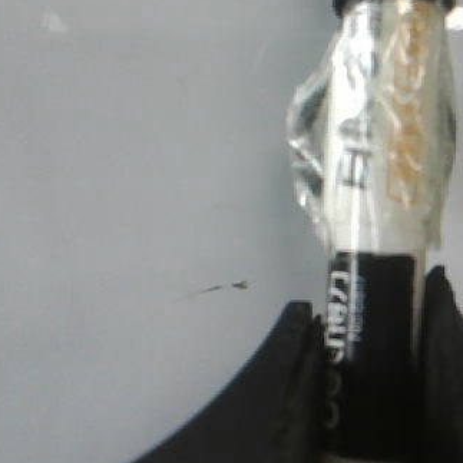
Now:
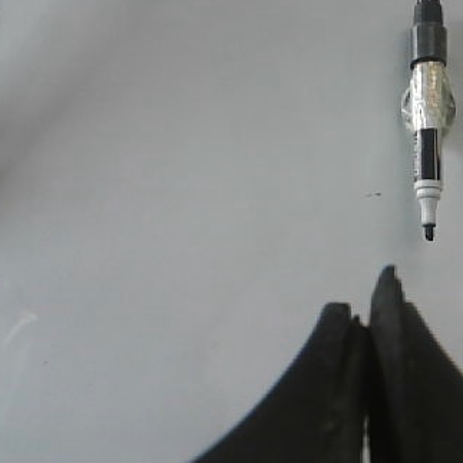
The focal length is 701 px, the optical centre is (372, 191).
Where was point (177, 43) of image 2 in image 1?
out of view
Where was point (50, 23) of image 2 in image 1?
out of view
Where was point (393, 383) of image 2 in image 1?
on the gripper
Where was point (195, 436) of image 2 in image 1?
out of view
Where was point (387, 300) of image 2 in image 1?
on the gripper
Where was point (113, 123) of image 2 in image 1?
out of view
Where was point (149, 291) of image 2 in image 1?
out of view
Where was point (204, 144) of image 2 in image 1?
out of view
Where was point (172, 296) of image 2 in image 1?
out of view
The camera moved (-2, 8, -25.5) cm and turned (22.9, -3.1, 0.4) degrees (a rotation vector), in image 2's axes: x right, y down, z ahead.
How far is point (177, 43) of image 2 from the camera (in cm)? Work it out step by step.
Match in image 1: out of view, so can't triangulate
Depth by eye ≈ 41.3 cm
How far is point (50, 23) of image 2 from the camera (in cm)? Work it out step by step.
Match in image 1: out of view, so can't triangulate
Depth by eye ≈ 42.0 cm
